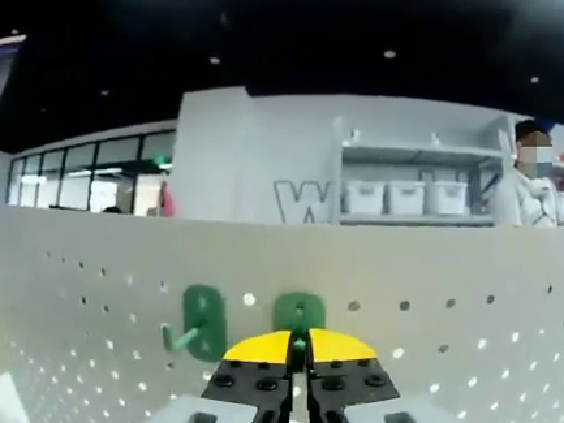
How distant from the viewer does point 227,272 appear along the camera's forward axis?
136mm

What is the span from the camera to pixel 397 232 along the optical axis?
12.4 cm

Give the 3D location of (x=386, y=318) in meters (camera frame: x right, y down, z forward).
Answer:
(0.050, 0.053, 0.121)

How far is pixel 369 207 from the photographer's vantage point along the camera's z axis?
1.975 m

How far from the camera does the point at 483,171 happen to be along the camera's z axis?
2281 millimetres

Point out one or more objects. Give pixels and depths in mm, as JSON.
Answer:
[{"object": "pegboard", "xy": [503, 323], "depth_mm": 108}, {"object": "green hook", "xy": [298, 313], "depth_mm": 126}]

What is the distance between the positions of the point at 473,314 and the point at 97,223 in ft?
0.762

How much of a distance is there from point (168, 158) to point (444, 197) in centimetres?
328.3

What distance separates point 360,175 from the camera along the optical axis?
2.510 meters

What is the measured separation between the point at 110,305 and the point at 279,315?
0.115 m

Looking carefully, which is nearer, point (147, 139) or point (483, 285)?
point (483, 285)

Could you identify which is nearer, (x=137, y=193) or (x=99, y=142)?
(x=137, y=193)

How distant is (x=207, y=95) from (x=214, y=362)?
3.110 metres

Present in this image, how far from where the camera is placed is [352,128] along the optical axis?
8.625 feet

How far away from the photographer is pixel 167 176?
137.01 inches

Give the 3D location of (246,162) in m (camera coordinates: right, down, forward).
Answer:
(-0.366, -0.510, 2.814)

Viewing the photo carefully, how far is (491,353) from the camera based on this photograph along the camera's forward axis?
0.354 feet

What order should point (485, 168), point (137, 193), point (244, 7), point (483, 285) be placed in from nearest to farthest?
point (483, 285) → point (244, 7) → point (485, 168) → point (137, 193)
